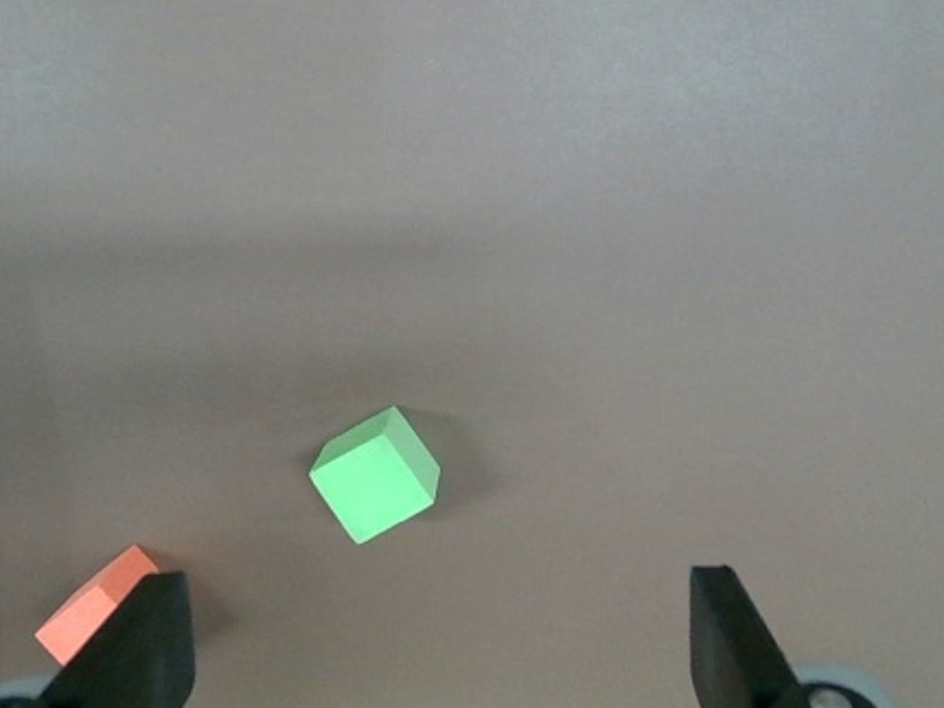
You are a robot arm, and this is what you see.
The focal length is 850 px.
The true width of the green cube is 74 mm.
Measured from the camera, the green cube is 553 mm away.
